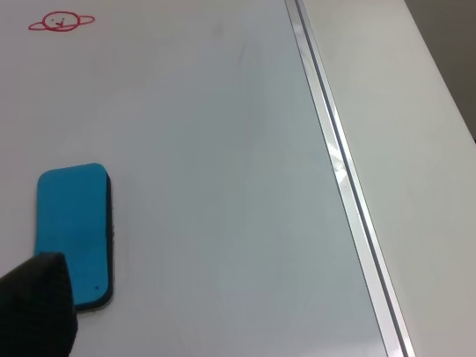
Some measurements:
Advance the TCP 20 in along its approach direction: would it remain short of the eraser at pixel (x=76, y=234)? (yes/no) No
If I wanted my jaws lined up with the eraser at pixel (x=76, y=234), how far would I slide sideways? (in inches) Left: 6.1 in
